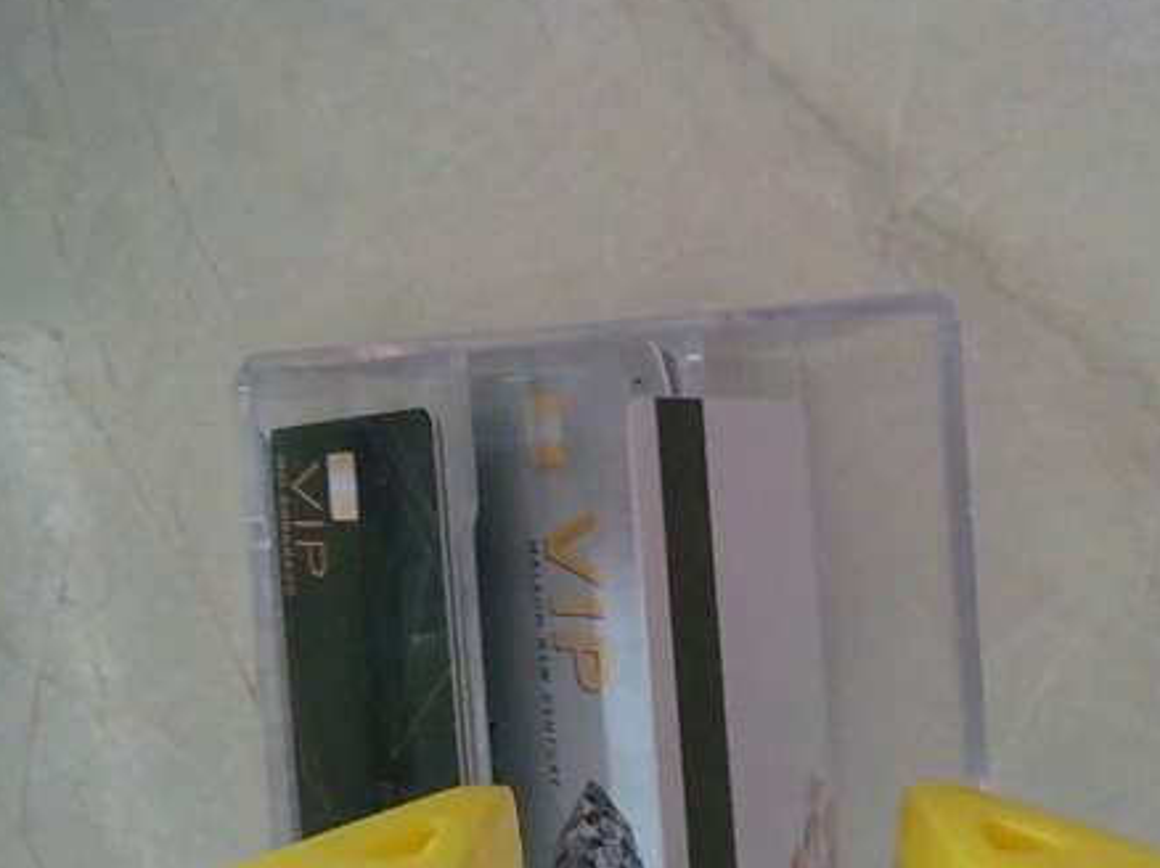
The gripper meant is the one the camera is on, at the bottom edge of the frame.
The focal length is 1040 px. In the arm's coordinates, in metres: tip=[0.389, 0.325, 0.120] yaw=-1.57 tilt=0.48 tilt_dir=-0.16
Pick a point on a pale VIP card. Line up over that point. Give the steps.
Pale VIP card: pixel (552, 662)
Where the gripper would land: (675, 706)
Gap right in the picture ≈ -0.018 m
Gap up in the picture ≈ 0.004 m
Picture right, in the arm's axes = (cos(yaw), sin(yaw)) = (cos(-1.57), sin(-1.57)) = (0.001, -1.000)
Picture up, in the arm's axes = (-sin(yaw), cos(yaw)) = (1.000, 0.001)
Move = gap right × picture right + gap up × picture up = -0.018 × (0.001, -1.000) + 0.004 × (1.000, 0.001) = (0.004, 0.018) m
Target = tip + move = (0.389, 0.325) + (0.004, 0.018) = (0.393, 0.343) m
Distance to move = √(0.004² + 0.018²) = 0.018 m
Lined up to begin with (within 0.02 m)? 0.018 < 0.02, so yes
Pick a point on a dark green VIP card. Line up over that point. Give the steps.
Dark green VIP card: pixel (361, 607)
Where the gripper would land: (675, 706)
Gap right in the picture ≈ -0.048 m
Gap up in the picture ≈ 0.013 m
Picture right, in the arm's axes = (cos(yaw), sin(yaw)) = (cos(-1.57), sin(-1.57)) = (0.001, -1.000)
Picture up, in the arm's axes = (-sin(yaw), cos(yaw)) = (1.000, 0.001)
Move = gap right × picture right + gap up × picture up = -0.048 × (0.001, -1.000) + 0.013 × (1.000, 0.001) = (0.013, 0.048) m
Target = tip + move = (0.389, 0.325) + (0.013, 0.048) = (0.402, 0.373) m
Distance to move = √(0.013² + 0.048²) = 0.050 m
Lined up to begin with (within 0.02 m)? 0.050 ≥ 0.02, so no
